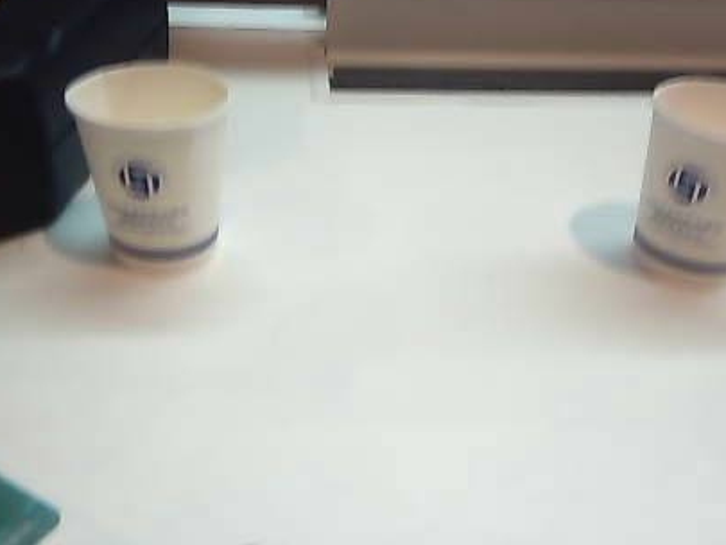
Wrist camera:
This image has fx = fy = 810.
**In this picture, how far from the camera is the point at (449, 303)?**
About 39.1 cm.

**From the camera, how far is the point at (680, 389)?**
About 35.1 cm.

**Can you tell if the point at (529, 395) is more than 70 cm away from the camera? Reply YES or NO.**
NO.

**Checking: how far is the point at (671, 441) from my camera right now?**
About 32.5 cm.

**What depth does the camera see the point at (15, 350) at?**
About 34.7 cm.

**What is the true 3D distance from the point at (449, 303) to the point at (411, 99)?**
About 24.8 cm.

